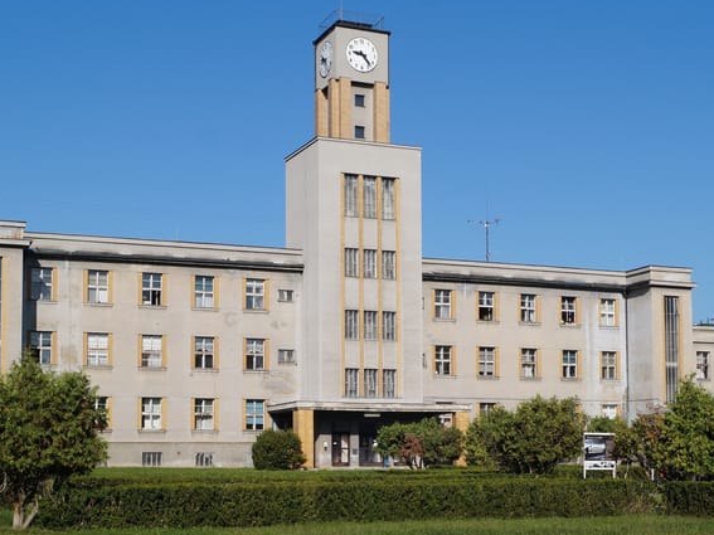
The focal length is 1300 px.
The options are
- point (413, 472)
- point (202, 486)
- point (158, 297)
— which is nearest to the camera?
point (202, 486)

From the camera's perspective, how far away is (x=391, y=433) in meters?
59.5

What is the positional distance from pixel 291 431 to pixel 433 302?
1170 centimetres

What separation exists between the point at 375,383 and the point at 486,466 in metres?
14.7

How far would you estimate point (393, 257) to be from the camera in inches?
2568

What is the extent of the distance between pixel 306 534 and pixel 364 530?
161 centimetres

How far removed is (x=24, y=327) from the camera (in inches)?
2365

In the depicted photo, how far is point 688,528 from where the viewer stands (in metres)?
30.0

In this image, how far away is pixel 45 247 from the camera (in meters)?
60.8

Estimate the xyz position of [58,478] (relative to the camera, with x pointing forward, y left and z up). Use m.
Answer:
(31.01, 7.11, -5.04)

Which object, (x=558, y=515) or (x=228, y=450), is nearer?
(x=558, y=515)

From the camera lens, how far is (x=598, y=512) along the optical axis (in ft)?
114

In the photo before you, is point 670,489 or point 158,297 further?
point 158,297

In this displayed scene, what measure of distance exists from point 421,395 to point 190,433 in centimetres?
1159

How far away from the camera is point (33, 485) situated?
30.4 m

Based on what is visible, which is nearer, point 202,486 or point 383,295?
point 202,486

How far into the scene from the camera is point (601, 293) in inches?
2851

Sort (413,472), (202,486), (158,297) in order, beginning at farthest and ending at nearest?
(158,297) → (413,472) → (202,486)

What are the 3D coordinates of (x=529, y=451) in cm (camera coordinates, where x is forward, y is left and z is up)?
(4550, -608, -647)

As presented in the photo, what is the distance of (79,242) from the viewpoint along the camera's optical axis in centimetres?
6173

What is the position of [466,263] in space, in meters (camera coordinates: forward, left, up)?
(69.27, -5.87, 0.20)

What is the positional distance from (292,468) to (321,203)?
13.1 meters

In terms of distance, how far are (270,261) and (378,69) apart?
11.6 m
